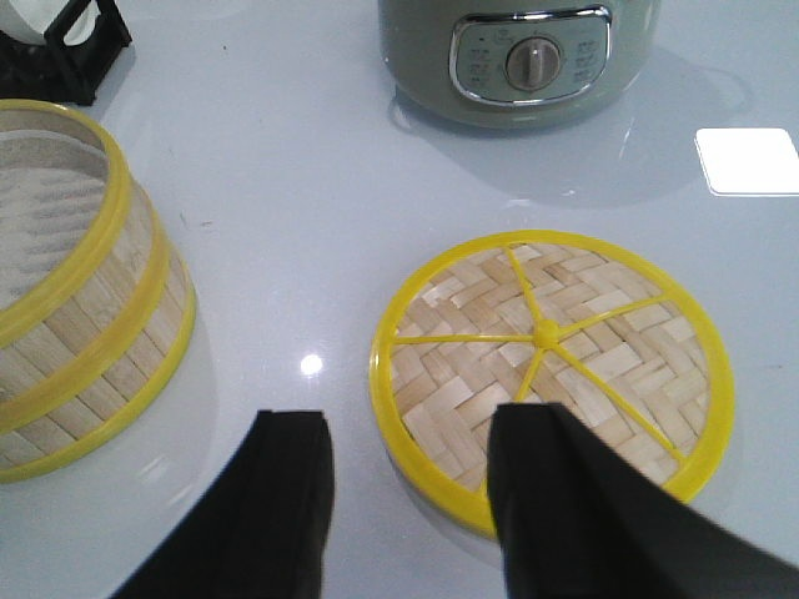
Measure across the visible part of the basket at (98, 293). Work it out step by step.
True span ≈ 20.1 cm
Edge pixels: (97, 125), (97, 447)
Span in pixels = 447 - 125 = 322 px
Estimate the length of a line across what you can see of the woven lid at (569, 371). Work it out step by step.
True span ≈ 21.7 cm
Edge pixels: (373, 405), (721, 345)
Span in pixels = sqrt((721 - 373)^2 + (405 - 345)^2) = 353 px
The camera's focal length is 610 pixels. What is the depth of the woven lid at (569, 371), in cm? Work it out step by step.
Depth = focal length * true span / span in pixels = 610 * 21.7 / 353 = 37.5 cm
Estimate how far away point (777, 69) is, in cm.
57.3
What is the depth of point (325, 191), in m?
0.52
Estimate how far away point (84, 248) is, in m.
0.33
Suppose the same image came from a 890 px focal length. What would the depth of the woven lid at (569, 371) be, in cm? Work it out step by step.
Depth = focal length * true span / span in pixels = 890 * 21.7 / 353 = 54.7 cm
